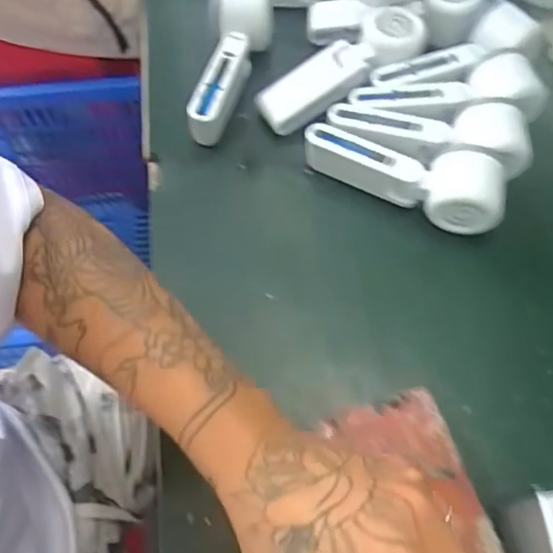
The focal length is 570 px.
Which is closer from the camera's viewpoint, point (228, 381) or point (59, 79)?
point (228, 381)

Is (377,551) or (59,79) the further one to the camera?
(59,79)

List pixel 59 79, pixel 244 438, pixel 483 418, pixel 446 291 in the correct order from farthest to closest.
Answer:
pixel 59 79
pixel 446 291
pixel 483 418
pixel 244 438

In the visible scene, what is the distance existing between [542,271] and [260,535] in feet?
1.078

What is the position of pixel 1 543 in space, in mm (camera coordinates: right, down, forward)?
(-186, 180, 388)

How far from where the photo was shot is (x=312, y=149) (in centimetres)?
48.5

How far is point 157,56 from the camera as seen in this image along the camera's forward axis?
65.6 centimetres

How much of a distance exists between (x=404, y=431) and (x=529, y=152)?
26.8cm

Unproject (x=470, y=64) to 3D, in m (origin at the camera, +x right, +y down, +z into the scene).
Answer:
(0.174, -0.189, 0.514)

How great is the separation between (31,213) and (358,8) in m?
0.376

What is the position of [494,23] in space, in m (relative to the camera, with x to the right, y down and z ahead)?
(0.200, -0.232, 0.526)

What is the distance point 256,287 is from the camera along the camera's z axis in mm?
494

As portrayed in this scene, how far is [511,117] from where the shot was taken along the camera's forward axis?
1.549 feet

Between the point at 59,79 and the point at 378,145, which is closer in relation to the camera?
the point at 378,145

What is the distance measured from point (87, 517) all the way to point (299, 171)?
1.195ft

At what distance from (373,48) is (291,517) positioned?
16.10 inches

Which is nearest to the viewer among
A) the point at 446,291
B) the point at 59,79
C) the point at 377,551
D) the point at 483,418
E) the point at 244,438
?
the point at 377,551

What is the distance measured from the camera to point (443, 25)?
52.8cm

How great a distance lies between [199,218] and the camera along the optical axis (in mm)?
514

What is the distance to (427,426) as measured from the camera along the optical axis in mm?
375

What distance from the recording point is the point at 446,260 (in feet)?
1.579

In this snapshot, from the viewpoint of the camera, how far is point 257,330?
485 millimetres

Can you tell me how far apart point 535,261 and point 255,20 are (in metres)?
0.351
